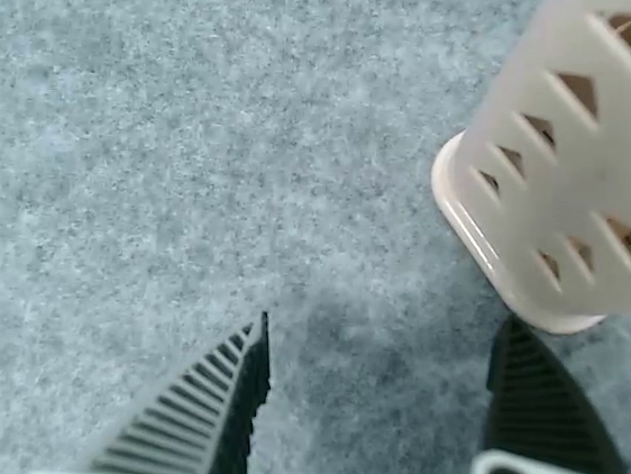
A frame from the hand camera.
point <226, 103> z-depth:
15.5 centimetres
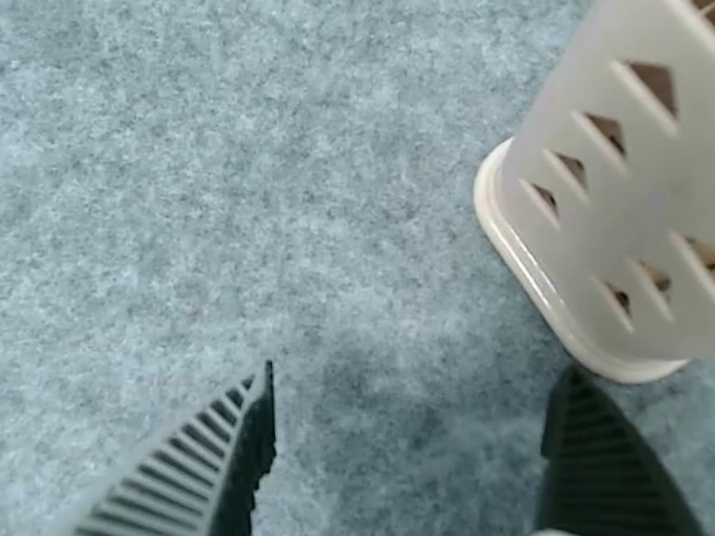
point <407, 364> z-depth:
14.2 centimetres
